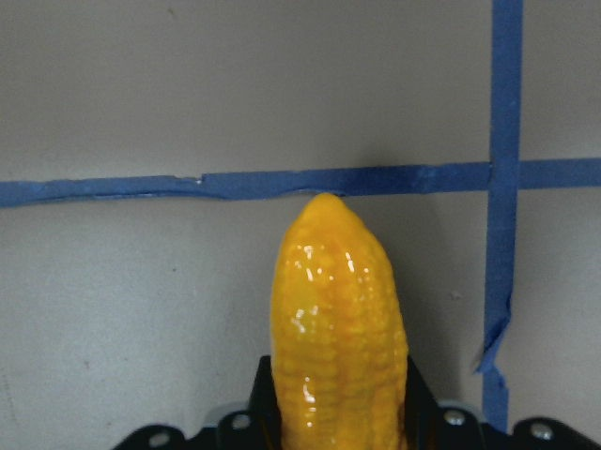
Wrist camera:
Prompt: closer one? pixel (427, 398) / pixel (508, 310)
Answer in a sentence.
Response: Pixel (427, 398) is closer.

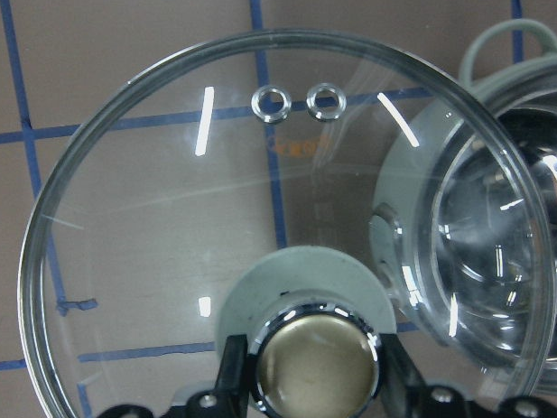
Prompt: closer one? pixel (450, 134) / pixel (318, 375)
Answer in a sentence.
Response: Pixel (318, 375) is closer.

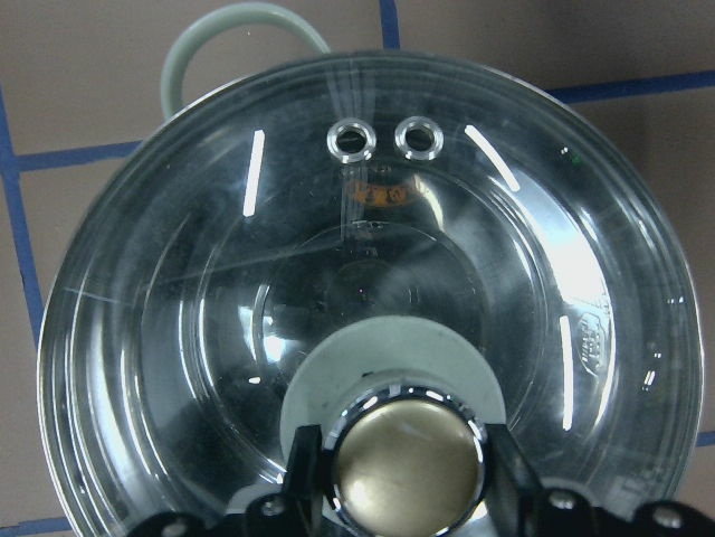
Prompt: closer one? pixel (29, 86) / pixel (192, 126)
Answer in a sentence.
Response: Pixel (192, 126) is closer.

